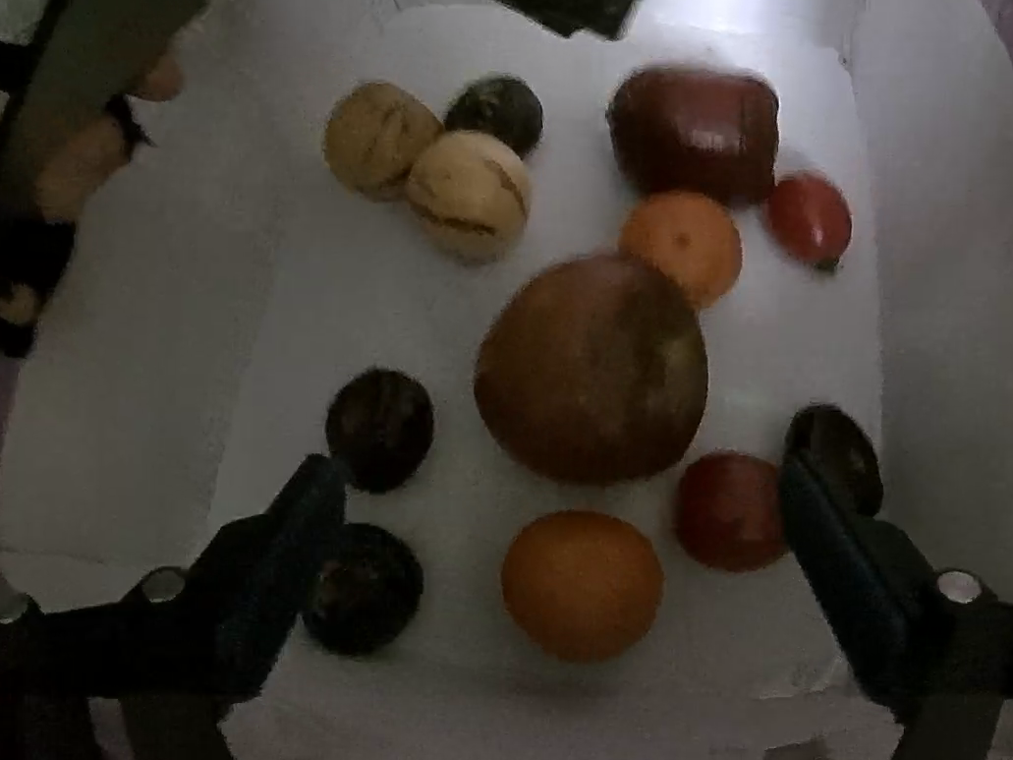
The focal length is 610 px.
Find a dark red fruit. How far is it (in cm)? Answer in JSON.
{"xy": [698, 133], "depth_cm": 18.8}
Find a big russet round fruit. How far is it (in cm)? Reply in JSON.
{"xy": [589, 370], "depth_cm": 14.6}
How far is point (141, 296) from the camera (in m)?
0.154
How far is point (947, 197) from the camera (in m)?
0.165
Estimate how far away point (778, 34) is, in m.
0.262
